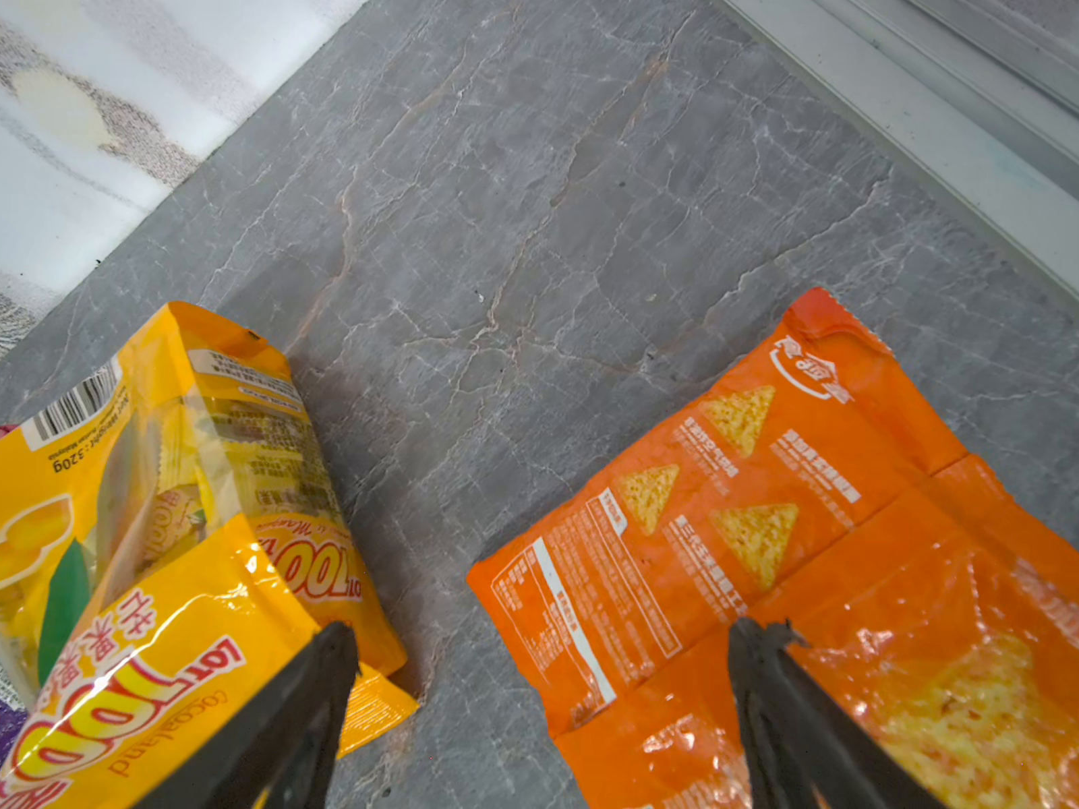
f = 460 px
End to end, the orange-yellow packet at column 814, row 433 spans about 0.141m.
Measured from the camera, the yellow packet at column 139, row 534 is 0.139m away.
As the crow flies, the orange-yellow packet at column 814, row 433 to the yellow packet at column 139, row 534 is 0.199m.
